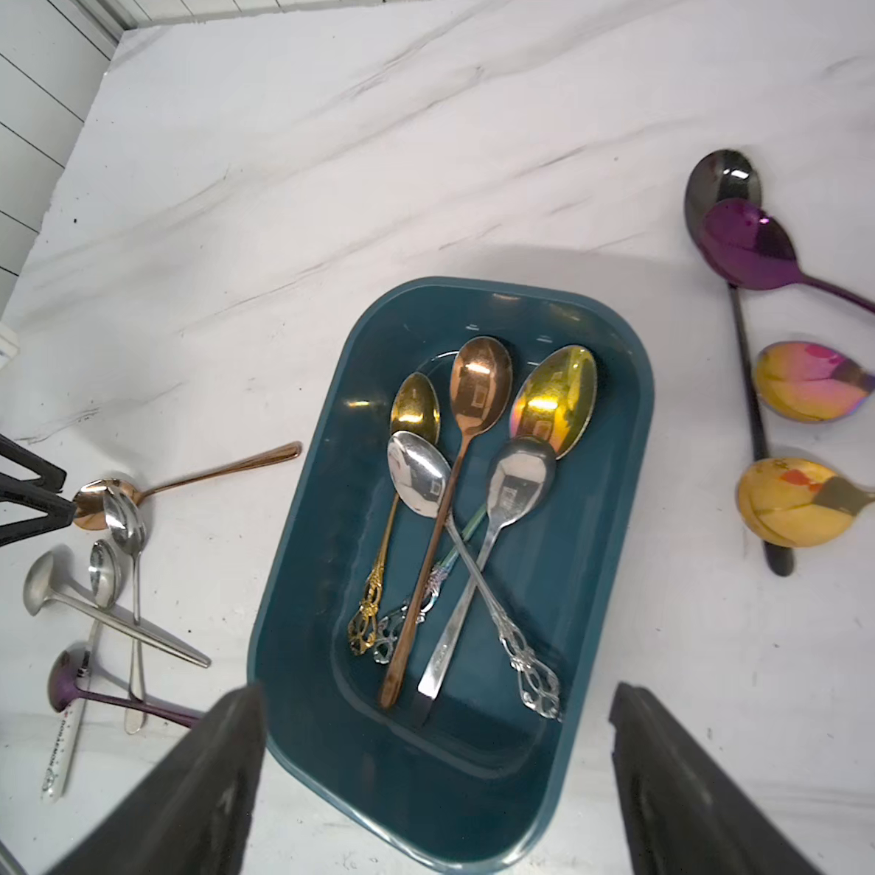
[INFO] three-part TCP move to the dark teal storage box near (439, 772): Right by 0.00 metres, down by 0.17 metres, forward by 0.09 metres.
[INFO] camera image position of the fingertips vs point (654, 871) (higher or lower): Higher.
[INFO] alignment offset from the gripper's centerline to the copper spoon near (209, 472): Left by 0.18 metres, down by 0.11 metres.
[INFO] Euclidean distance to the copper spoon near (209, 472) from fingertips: 0.34 metres.
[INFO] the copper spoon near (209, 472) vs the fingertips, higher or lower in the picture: Higher.
